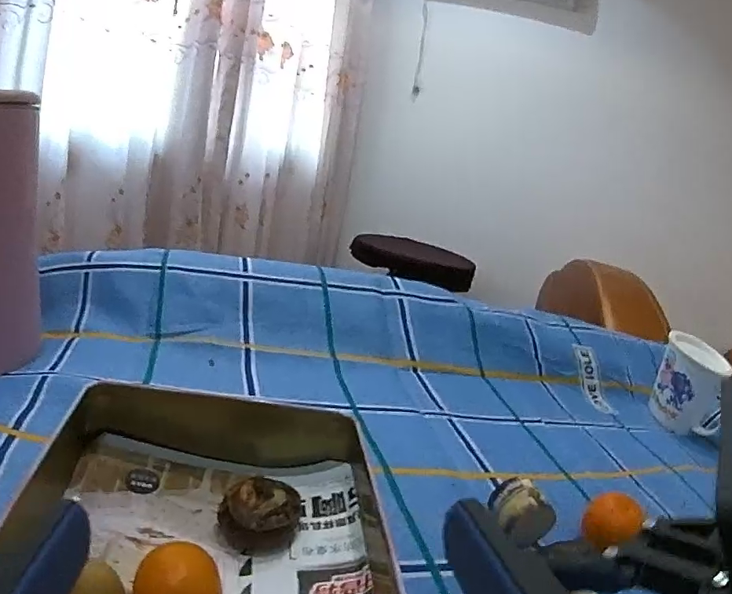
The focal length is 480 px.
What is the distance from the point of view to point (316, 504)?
0.235 meters

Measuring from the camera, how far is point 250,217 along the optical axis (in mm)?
1798

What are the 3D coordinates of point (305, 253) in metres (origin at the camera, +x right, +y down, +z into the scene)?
(-0.292, -0.212, 2.333)

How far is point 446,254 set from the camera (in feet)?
7.781

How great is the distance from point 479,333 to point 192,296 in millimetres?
288

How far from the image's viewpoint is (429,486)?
280 mm

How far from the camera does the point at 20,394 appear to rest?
257 mm

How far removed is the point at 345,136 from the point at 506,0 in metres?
1.269

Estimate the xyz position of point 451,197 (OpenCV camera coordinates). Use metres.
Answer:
(0.482, -0.555, 2.605)

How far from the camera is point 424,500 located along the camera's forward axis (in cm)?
26.7

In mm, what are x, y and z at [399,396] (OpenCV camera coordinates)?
(29, 81, 392)

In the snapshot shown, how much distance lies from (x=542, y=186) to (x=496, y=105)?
0.492m

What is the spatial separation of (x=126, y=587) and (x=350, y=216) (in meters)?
2.648

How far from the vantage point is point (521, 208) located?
2510 millimetres

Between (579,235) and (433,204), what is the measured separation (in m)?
0.830

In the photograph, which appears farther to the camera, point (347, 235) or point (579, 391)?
point (347, 235)

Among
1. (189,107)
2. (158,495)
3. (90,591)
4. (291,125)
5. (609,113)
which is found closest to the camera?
(90,591)

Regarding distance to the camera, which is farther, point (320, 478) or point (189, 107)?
point (189, 107)

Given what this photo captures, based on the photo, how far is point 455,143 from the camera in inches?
100.09

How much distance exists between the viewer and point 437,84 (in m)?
2.493

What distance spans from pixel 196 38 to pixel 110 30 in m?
0.303

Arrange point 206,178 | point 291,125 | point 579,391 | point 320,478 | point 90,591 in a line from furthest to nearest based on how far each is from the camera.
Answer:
point 291,125 > point 206,178 > point 579,391 > point 320,478 > point 90,591
